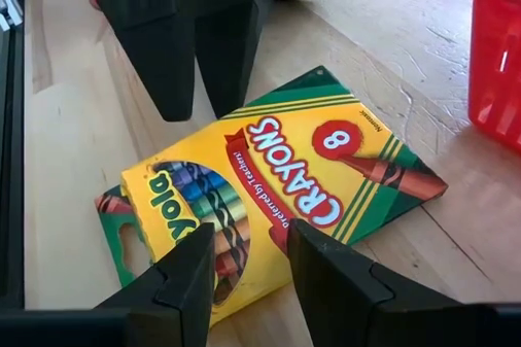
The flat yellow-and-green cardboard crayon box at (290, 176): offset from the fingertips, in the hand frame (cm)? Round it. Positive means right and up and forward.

(1, 2, 2)

